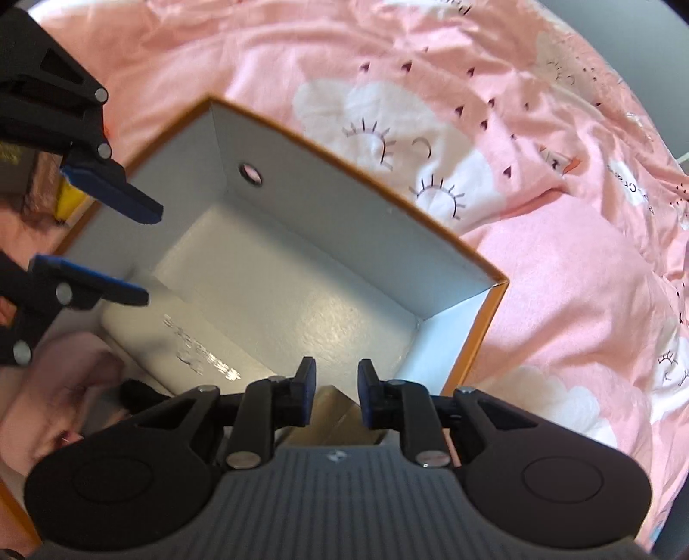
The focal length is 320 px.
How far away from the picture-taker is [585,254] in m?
0.238

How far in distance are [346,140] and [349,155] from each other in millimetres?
16

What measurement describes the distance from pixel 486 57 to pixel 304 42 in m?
0.259

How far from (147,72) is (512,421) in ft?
1.319

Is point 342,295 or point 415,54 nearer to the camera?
point 342,295

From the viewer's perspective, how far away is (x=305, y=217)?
0.765ft

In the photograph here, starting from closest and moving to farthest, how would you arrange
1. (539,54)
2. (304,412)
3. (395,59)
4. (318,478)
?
(318,478)
(304,412)
(395,59)
(539,54)

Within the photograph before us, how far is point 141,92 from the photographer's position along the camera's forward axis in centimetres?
23.6

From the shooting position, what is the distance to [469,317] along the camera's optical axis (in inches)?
6.97

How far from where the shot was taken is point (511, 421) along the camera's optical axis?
0.067 meters

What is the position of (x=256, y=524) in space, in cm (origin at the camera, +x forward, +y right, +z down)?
(3.7, -1.2, 3.4)

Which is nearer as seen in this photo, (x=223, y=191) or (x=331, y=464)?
(x=331, y=464)

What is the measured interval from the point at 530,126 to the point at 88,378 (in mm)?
538

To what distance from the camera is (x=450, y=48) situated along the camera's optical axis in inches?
12.80

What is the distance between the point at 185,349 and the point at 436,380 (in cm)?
16.1

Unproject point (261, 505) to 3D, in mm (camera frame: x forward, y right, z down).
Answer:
(41, -12, 33)

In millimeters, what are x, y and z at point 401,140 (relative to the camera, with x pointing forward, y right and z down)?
(283, 61, -144)

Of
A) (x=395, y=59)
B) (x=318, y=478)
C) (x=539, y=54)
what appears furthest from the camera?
(x=539, y=54)

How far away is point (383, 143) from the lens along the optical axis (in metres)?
0.281

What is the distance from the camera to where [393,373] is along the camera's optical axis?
0.247m

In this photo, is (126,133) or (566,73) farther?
(566,73)

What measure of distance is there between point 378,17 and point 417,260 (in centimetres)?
41.0

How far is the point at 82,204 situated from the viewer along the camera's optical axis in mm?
128
